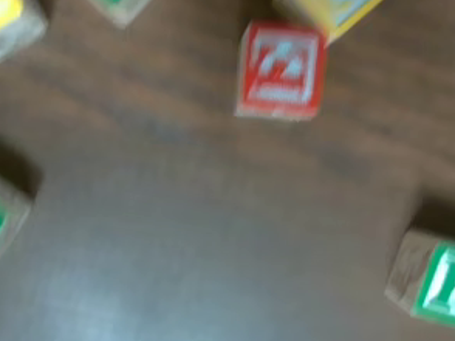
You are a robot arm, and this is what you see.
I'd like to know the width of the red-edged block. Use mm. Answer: 30 mm
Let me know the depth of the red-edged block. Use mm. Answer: 181 mm
